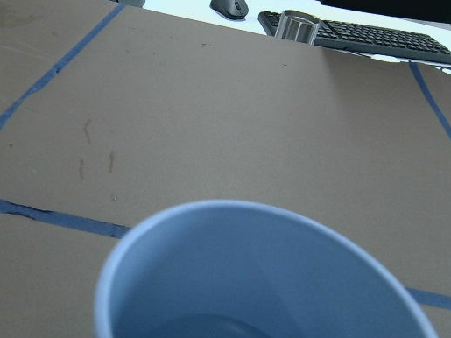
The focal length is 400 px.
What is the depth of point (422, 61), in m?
0.901
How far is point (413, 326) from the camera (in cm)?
13.8
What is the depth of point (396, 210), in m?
0.307
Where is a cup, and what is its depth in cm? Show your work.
Pixel: (299, 26)
Edges: (278, 22), (317, 31)
Size in pixels = sqrt((317 - 278)^2 + (31 - 22)^2) = 40 px
Actual size ≈ 5.7 cm
Depth = focal length * actual size / size in pixels = 400 * 5.7 / 40 = 57.0 cm
